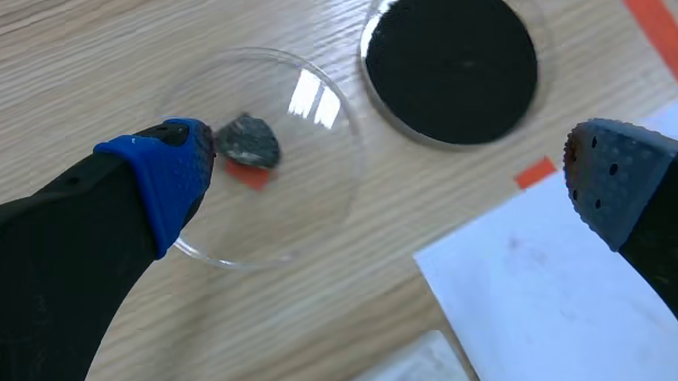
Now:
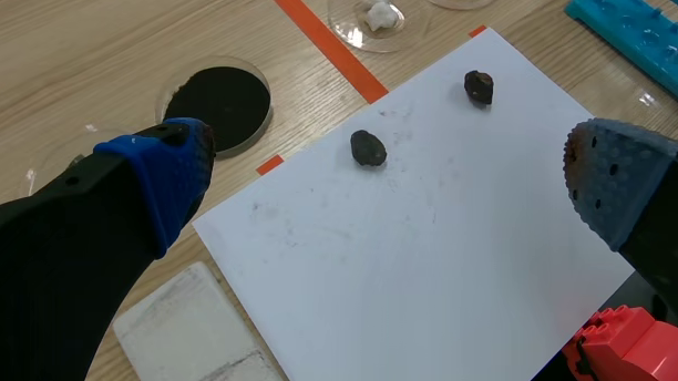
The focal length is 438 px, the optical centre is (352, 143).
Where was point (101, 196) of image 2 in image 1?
on the gripper
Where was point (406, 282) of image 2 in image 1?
out of view
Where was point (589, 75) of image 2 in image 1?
out of view
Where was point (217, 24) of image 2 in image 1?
out of view
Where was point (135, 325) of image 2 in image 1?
out of view
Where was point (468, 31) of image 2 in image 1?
out of view
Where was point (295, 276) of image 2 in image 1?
[572, 371]
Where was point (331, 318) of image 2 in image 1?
out of view
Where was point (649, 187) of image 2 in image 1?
on the gripper
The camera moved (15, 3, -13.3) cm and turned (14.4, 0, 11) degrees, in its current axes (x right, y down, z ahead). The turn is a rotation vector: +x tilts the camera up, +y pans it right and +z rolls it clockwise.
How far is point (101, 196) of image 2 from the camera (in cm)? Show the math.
Match in image 1: it moves with the camera, so can't triangulate
Depth by eye ≈ 7.6 cm
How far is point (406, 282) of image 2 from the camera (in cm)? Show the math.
Match in image 1: out of view, so can't triangulate
Depth by eye ≈ 28.5 cm
